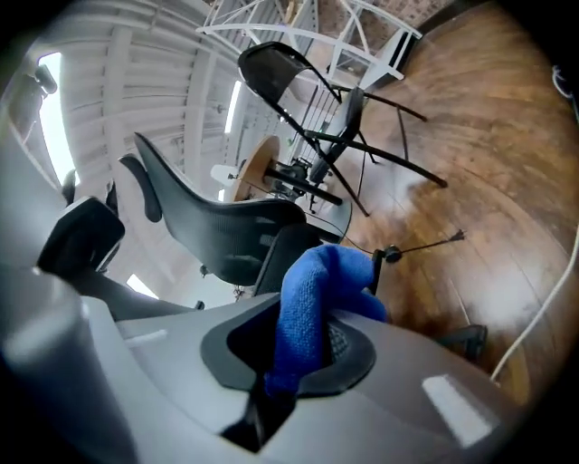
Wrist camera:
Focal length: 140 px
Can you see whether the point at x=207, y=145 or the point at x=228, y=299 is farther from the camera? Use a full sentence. Between the point at x=228, y=299 and the point at x=207, y=145, the one that lies farther from the camera is the point at x=228, y=299.
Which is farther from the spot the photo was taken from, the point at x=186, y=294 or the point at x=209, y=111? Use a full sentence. From the camera's viewpoint, the farther of the point at x=186, y=294 and the point at x=209, y=111 is the point at x=186, y=294.
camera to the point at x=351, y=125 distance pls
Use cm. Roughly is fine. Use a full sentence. The estimated depth of the point at x=351, y=125 from the camera is 34 cm.
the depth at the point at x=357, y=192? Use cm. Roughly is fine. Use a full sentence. The point at x=357, y=192 lies at roughly 96 cm from the camera.
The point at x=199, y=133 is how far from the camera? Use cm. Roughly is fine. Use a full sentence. By my estimate, the point at x=199, y=133 is 214 cm from the camera.
